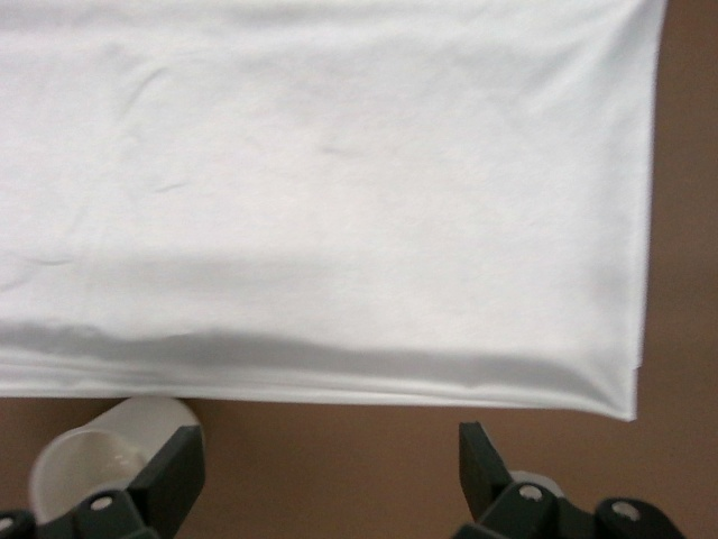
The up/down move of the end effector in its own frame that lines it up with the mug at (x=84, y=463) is 0.10 m down.
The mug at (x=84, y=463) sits 0.27 m from the gripper's fingertips.
